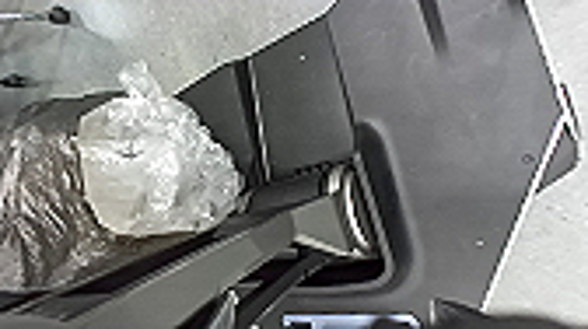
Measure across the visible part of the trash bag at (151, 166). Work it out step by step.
Physical span ≈ 16.5 cm
Endpoints: (98, 220), (199, 119)
Span in the image = sqrt((199 - 98)^2 + (220 - 119)^2) = 143 px
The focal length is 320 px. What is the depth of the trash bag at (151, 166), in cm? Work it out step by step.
Distance from the camera = focal length * physical span / span in the image = 320 * 16.5 / 143 = 36.9 cm
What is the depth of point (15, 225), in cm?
35.1
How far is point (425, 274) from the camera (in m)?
0.402
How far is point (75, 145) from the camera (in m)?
0.348
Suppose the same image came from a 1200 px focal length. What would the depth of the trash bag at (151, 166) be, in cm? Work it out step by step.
Distance from the camera = focal length * physical span / span in the image = 1200 * 16.5 / 143 = 138.5 cm
